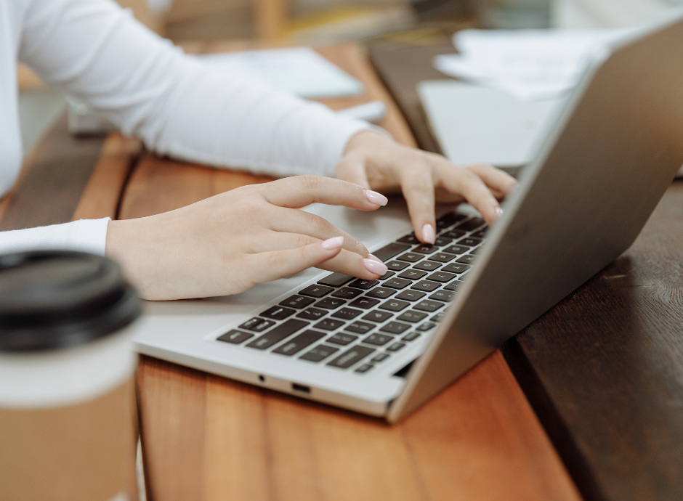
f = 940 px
Q: Which is the closer of the two, the stack of paper at (525, 59) or the black keyboard key at (277, 334)?
A: In this photo, of the stack of paper at (525, 59) and the black keyboard key at (277, 334), the one closer to the camera is the black keyboard key.
Q: Depth estimate for the laptop keyboard, please.
A: The distance between the lens and the laptop keyboard is 559 millimetres.
